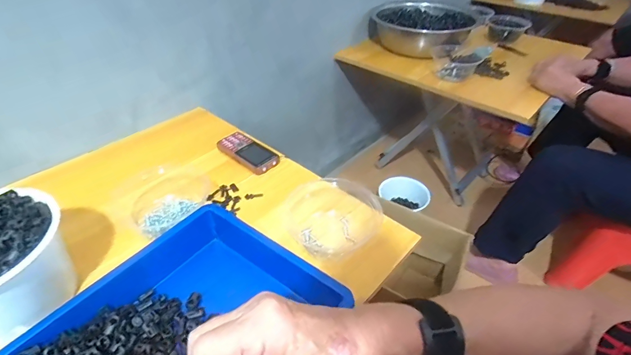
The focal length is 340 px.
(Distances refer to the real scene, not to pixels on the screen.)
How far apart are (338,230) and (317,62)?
2.539 feet

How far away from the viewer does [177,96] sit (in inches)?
31.03

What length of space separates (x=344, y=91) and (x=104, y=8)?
30.81 inches

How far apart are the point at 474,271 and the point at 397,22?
32.18 inches

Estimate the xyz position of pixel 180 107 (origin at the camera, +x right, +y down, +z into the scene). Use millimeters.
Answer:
(-314, -162, 799)

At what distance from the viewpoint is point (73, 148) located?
0.674 metres

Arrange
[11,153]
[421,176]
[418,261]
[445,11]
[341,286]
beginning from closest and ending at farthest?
[341,286] → [11,153] → [418,261] → [445,11] → [421,176]

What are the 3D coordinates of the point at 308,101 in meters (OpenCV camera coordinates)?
(-0.024, -0.269, 1.207)

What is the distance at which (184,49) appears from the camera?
76.6cm

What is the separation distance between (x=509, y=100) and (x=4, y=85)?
1.216m

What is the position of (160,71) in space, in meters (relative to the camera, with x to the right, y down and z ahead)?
(-0.334, -0.230, 0.744)

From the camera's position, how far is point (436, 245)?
0.908m

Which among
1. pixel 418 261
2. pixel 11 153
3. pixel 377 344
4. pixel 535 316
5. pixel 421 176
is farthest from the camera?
pixel 421 176

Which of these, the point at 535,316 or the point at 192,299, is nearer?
the point at 535,316

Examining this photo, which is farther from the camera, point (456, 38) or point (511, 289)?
point (456, 38)

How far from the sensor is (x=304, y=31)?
106.8 centimetres

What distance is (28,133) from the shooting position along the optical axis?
2.007ft

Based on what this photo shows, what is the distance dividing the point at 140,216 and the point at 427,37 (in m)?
0.975

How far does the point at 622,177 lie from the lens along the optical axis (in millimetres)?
735

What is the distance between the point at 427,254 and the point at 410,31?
25.79 inches

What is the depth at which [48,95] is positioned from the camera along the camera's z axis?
2.032ft

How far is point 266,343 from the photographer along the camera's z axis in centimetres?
20.7

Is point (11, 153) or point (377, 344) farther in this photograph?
point (11, 153)
